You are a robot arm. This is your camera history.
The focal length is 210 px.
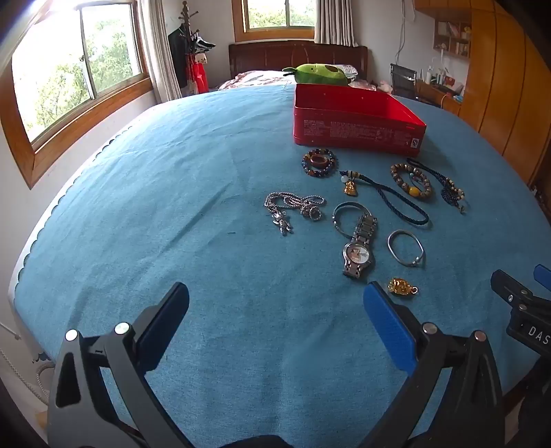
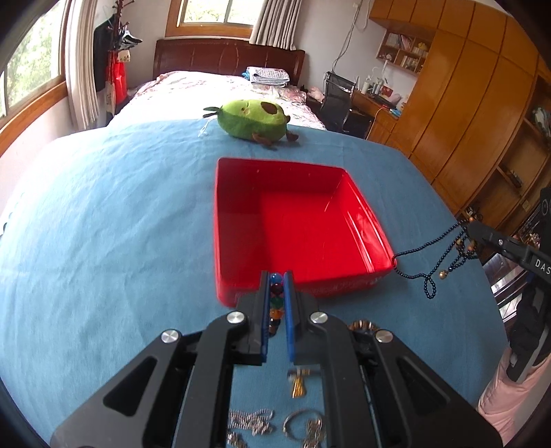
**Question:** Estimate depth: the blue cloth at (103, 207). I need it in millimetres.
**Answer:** 289 mm.

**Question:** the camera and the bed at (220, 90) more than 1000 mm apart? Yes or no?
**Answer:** Yes.

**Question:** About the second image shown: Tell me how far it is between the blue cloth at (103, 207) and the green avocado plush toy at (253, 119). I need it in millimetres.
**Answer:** 382 mm.

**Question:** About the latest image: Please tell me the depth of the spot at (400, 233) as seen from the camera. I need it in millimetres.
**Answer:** 424 mm.

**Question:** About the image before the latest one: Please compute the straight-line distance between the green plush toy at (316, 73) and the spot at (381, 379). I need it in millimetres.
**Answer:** 754 mm.

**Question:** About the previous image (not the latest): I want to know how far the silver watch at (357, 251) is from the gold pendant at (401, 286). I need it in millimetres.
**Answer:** 58 mm.

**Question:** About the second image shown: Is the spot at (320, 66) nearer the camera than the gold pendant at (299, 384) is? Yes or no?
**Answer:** No.

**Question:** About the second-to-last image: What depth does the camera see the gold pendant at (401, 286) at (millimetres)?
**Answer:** 172 mm.

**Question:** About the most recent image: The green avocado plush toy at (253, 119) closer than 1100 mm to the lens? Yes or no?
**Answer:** Yes.

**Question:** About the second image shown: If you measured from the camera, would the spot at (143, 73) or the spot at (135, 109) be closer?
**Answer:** The spot at (135, 109).

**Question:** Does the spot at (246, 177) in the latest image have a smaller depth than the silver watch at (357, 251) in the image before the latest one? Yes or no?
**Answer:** No.

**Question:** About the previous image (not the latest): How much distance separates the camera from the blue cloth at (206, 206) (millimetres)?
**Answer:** 256 mm.

